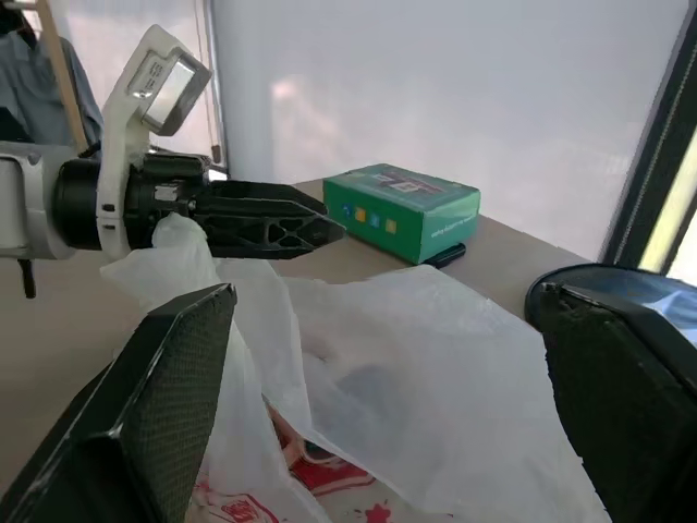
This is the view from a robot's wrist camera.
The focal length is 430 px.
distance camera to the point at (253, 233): 22.4 cm.
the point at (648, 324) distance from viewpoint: 7.1 cm.
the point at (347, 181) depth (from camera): 62.7 cm.
